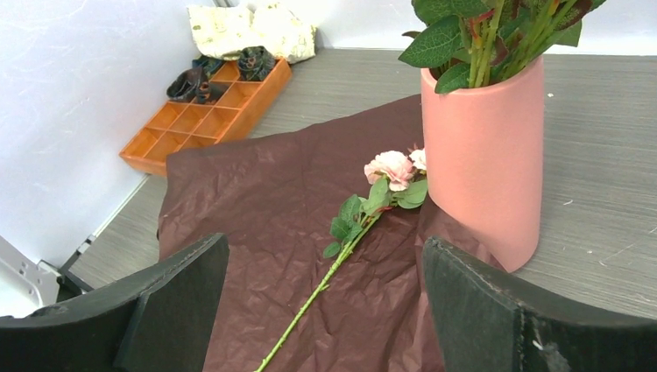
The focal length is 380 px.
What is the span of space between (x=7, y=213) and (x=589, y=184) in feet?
3.189

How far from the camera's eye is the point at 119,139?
2.790 ft

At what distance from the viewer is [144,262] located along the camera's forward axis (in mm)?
671

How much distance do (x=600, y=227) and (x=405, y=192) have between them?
0.785ft

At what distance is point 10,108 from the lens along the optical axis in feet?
2.230

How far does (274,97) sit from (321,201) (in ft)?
1.113

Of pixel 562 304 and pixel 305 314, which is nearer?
pixel 562 304

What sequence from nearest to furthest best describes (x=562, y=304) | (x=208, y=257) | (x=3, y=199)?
1. (x=562, y=304)
2. (x=208, y=257)
3. (x=3, y=199)

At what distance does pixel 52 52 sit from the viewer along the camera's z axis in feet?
2.340

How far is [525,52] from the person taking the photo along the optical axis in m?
0.251

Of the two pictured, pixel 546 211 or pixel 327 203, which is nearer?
pixel 546 211

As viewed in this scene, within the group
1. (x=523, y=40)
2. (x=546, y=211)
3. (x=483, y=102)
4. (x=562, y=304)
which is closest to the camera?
(x=562, y=304)

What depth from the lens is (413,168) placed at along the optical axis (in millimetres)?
548

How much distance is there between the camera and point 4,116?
67.6 cm

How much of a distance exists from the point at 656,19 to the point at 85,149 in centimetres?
104.3

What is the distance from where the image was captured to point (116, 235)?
742 millimetres

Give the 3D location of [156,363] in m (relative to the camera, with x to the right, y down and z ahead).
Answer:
(-0.041, 0.043, 0.090)

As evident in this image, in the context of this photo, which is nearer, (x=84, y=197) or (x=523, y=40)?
(x=523, y=40)

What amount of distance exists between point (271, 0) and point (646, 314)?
35.71 inches

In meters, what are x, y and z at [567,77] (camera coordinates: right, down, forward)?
(0.387, -0.176, 0.612)

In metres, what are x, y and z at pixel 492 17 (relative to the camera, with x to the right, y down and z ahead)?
(0.089, -0.091, 0.207)

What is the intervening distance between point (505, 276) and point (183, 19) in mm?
999

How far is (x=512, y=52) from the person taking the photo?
248mm
